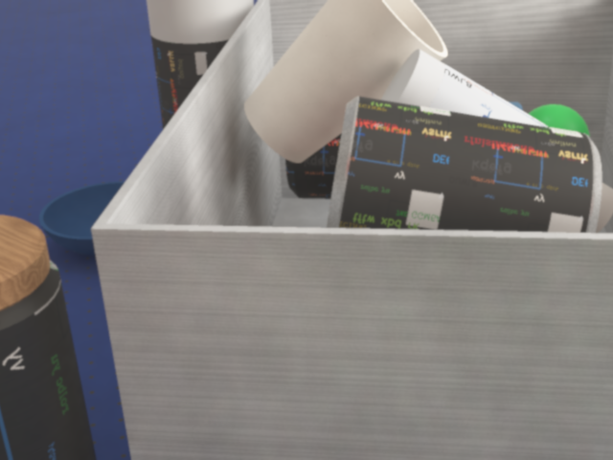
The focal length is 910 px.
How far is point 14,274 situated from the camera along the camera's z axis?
1.158 feet

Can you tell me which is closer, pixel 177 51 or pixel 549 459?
pixel 549 459

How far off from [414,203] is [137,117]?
62.1cm

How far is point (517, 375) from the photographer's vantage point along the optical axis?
345 mm

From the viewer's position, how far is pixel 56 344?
37.7 cm

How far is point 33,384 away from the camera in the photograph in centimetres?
37.0

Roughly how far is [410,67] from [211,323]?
185 mm

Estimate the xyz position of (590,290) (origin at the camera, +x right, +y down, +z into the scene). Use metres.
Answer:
(0.102, 0.022, 0.324)

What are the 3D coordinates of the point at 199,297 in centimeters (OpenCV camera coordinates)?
(-4.1, 2.6, 34.7)

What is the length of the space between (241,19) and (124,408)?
34.3cm

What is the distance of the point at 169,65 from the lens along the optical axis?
0.645m

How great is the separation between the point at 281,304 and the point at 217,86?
20.7cm

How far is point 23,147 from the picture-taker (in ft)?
2.886

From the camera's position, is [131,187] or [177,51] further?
[177,51]

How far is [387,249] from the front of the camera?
327mm

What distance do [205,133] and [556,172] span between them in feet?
0.654

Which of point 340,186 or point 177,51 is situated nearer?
point 340,186

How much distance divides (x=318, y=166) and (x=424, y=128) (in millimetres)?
196

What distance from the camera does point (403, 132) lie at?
37.5 cm

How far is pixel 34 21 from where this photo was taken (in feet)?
4.316

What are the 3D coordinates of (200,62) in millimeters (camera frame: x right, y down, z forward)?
(-74, -117, 636)
